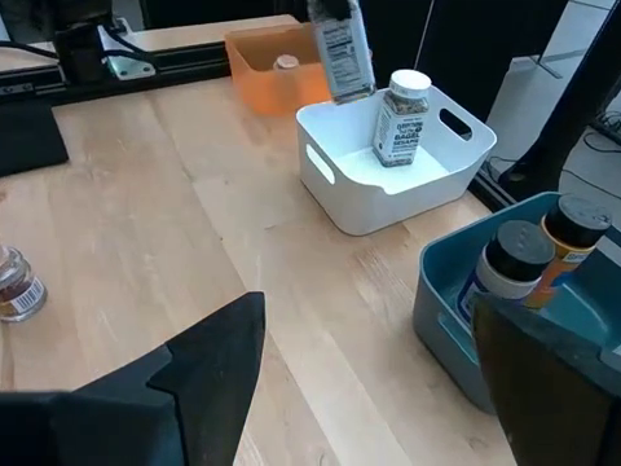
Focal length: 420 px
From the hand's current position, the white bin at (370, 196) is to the right.
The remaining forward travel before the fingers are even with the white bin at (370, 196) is 29.1 centimetres.
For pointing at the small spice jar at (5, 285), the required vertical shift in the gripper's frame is down.
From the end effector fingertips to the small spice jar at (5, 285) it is 32.5 centimetres.
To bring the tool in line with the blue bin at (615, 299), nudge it right.
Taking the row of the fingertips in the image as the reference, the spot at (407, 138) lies above it.
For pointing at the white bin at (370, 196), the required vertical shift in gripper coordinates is down.
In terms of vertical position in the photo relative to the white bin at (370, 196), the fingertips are further down.
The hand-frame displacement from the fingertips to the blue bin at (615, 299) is 25.8 centimetres to the right, 14.0 centimetres down and 25.1 centimetres forward.
